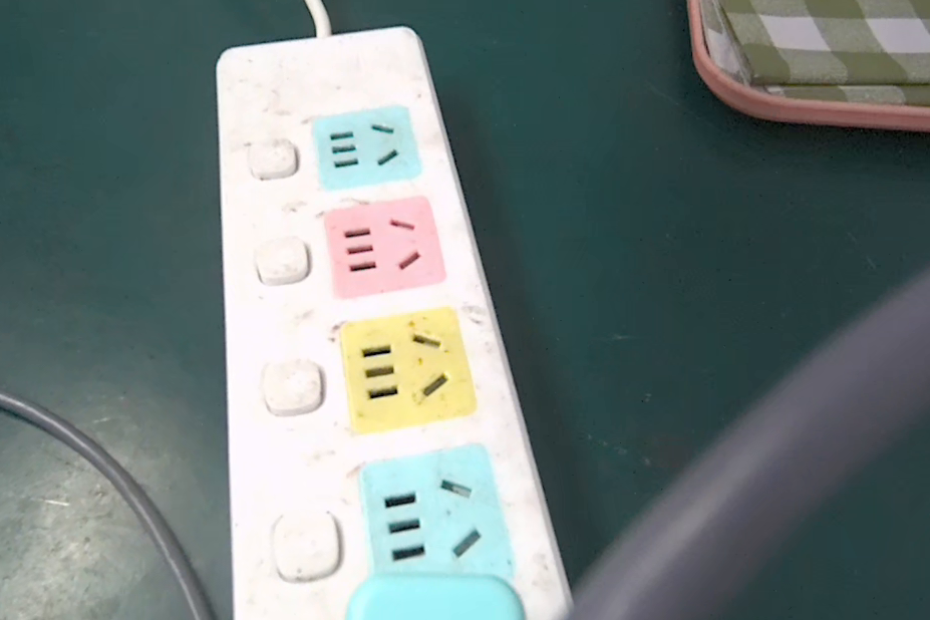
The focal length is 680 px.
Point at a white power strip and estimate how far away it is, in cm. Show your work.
Location: (365, 341)
Edge pixels: (228, 433), (523, 423)
Size in pixels = sqrt((523 - 228)^2 + (433 - 423)^2) = 295 px
True size: about 7.7 cm
Depth = focal length * true size / size in pixels = 680 * 7.7 / 295 = 17.7 cm
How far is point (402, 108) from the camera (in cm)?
23.5
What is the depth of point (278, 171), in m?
0.219
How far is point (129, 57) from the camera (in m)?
0.312
